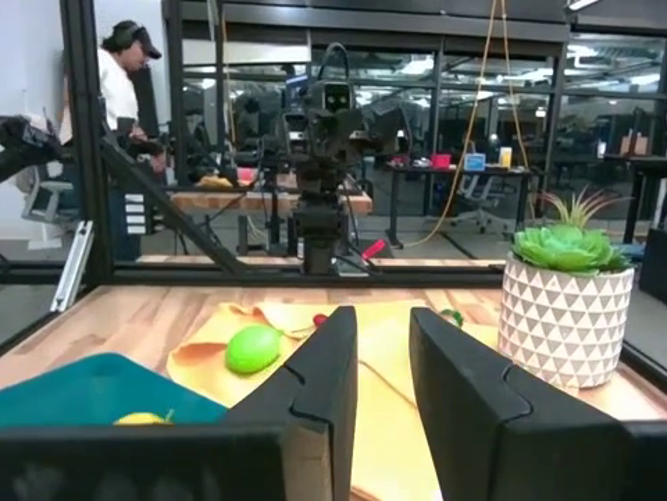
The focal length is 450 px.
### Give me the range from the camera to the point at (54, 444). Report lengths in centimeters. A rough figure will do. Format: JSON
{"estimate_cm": 4}

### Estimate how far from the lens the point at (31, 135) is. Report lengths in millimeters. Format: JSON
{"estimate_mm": 793}

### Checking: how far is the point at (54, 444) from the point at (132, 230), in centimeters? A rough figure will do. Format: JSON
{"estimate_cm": 200}

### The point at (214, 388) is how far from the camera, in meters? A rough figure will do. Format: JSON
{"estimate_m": 0.45}

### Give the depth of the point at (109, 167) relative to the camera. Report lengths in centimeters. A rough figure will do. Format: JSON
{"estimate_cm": 73}

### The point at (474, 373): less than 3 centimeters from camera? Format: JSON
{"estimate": false}

